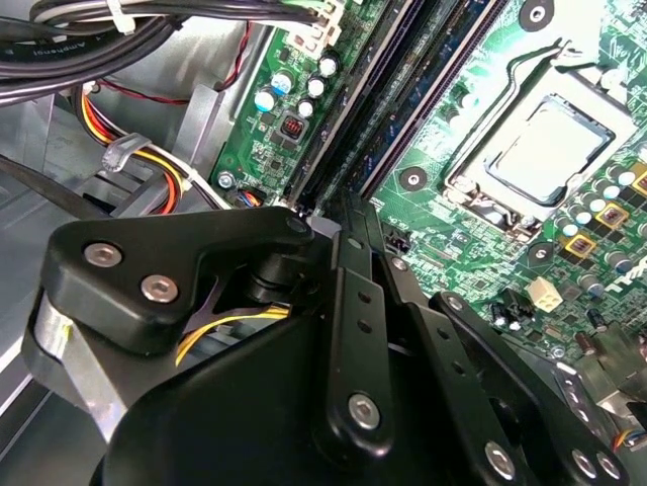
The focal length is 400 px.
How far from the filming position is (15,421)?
0.470 feet

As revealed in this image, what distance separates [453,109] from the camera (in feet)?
0.528

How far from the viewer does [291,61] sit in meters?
0.150

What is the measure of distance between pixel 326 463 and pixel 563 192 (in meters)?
0.161

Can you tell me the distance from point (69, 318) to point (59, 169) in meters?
0.104

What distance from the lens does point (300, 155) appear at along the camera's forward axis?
0.573 ft

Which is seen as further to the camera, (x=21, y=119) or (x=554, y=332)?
(x=554, y=332)

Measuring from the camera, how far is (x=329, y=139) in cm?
15.1

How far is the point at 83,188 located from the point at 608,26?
23.4 cm

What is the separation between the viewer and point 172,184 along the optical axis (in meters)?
0.164

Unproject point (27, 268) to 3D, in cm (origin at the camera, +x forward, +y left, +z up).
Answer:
(11.0, 8.2, -0.8)

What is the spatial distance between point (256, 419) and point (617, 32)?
0.174m

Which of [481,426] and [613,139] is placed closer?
[481,426]

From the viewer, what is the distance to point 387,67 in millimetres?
150

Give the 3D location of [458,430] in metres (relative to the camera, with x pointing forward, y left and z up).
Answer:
(0.069, -0.024, -0.033)

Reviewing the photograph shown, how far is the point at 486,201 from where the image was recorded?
178mm

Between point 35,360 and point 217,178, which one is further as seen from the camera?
point 217,178

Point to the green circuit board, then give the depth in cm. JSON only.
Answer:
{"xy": [475, 61], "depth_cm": 15.0}
